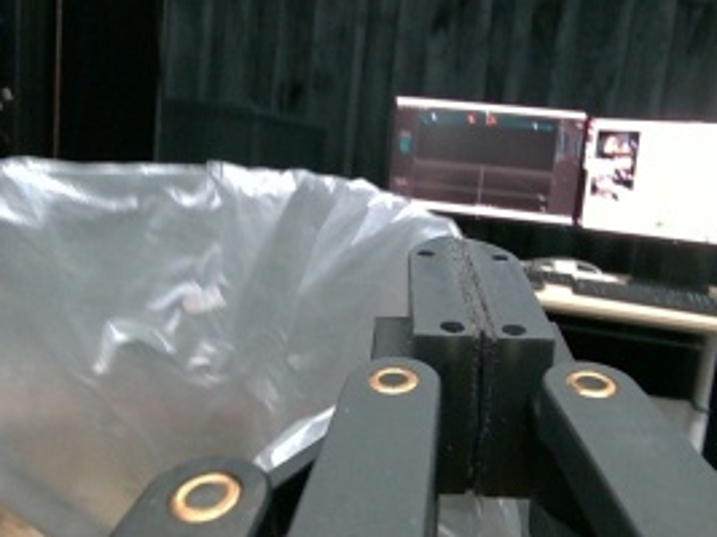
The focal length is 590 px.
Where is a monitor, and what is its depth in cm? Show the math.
Position in the image: (484, 159)
Opposite edges: (390, 152), (580, 168)
Span in the image = √((580 - 390)² + (168 - 152)²) = 191 px
Real span ≈ 59.3 cm
Depth = focal length × real span / span in the image = 590 × 59.3 / 191 = 183.2 cm
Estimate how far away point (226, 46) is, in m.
2.24
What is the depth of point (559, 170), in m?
1.79
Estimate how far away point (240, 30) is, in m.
2.23
